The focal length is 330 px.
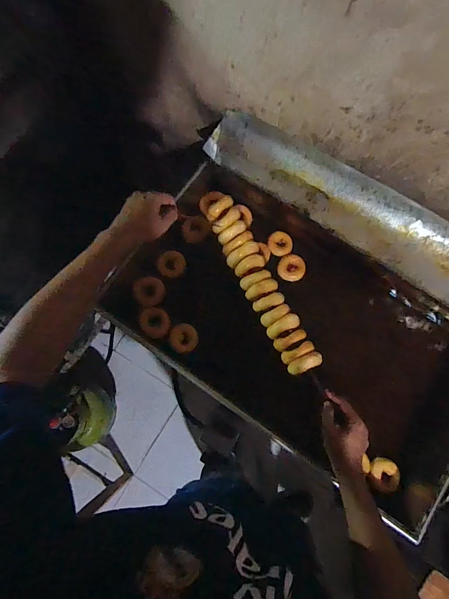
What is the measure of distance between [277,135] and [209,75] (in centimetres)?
19.6

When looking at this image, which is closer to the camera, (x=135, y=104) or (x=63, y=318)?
(x=63, y=318)

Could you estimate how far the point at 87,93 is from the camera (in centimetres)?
82.3

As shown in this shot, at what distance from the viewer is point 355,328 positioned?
84.2cm

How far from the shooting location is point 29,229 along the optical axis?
0.787 metres

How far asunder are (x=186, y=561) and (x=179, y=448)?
4.008ft

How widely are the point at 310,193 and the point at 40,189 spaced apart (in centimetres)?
62.8

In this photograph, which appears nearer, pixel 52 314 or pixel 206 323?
pixel 52 314

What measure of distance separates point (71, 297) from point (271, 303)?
40.6 cm

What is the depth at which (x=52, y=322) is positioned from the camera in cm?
47.8

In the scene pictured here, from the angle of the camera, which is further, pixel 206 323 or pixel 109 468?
pixel 109 468

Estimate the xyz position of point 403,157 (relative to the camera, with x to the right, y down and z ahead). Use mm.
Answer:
(344, -272, 639)

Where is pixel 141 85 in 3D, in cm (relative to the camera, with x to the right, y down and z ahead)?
(-22.8, -58.6, 92.3)

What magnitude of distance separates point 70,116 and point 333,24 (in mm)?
604

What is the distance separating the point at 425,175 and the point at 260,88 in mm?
369

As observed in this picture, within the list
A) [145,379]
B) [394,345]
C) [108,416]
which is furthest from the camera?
[145,379]

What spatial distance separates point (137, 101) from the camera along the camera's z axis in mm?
942

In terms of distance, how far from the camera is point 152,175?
1087 millimetres

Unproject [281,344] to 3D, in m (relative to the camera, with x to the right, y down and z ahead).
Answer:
(0.124, 0.098, 0.715)

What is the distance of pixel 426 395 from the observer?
78.2 centimetres

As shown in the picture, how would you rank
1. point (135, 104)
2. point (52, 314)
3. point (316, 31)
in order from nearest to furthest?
1. point (52, 314)
2. point (316, 31)
3. point (135, 104)

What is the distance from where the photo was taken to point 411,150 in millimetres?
615

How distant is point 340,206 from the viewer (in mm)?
784
